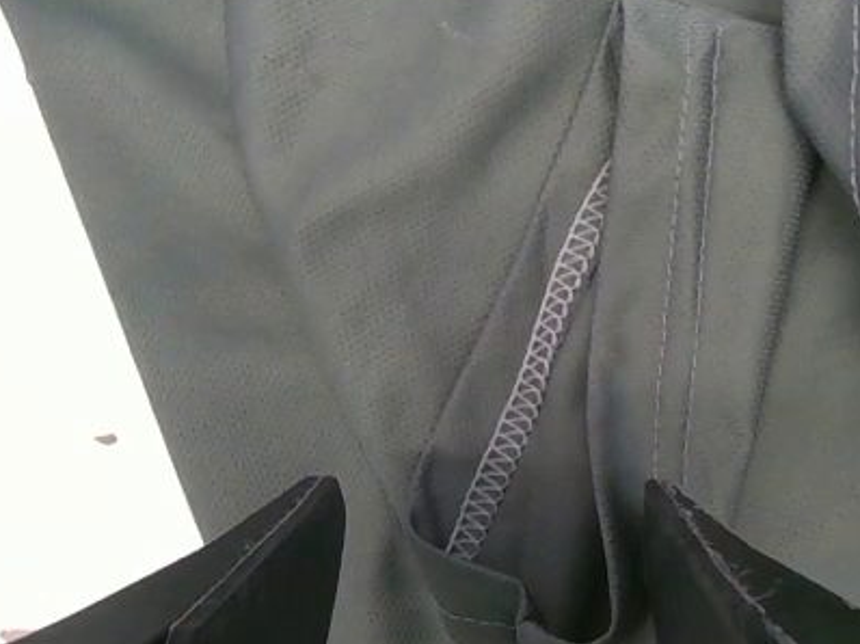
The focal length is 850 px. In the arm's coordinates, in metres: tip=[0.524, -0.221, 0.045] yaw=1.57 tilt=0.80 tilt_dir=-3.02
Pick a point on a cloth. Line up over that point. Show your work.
Cloth: pixel (526, 176)
Spot straight below the gripper: (507, 474)
Error right in the image ≈ 0.003 m
Error up in the image ≈ 0.060 m
Image right, in the arm's axes = (cos(yaw), sin(yaw)) = (cos(1.57), sin(1.57)) = (0.001, 1.000)
Image up, in the arm's axes = (-sin(yaw), cos(yaw)) = (-1.000, 0.001)
Move = error right * image right + error up * image up = 0.003 * (0.001, 1.000) + 0.060 * (-1.000, 0.001) = (-0.060, 0.003) m
Goal = tip + move = (0.524, -0.221) + (-0.060, 0.003) = (0.464, -0.218) m
Distance to move = sqrt((-0.060)^2 + 0.003^2) = 0.060 m
Already lined up (within 0.02 m)? 0.060 >= 0.02, so no
